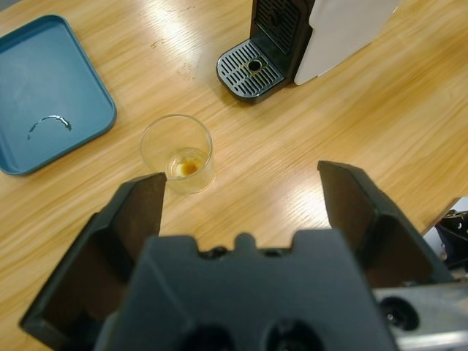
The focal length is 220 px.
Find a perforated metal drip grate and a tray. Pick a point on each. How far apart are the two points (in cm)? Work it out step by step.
Perforated metal drip grate: pixel (246, 71), depth: about 30.8 cm
Tray: pixel (57, 105), depth: about 30.5 cm
Gap in the image plane: about 27.3 cm
Depth gap = 30.8 - 30.5 = 0.3 cm
Distance = sqrt(gap in the image plane^2 + depth gap^2) = sqrt(27.3^2 + 0.3^2) = 27.3 cm
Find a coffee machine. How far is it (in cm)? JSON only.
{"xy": [301, 38], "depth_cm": 24.5}
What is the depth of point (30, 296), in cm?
25.2
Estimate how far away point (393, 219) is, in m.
0.072
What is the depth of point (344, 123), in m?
0.326
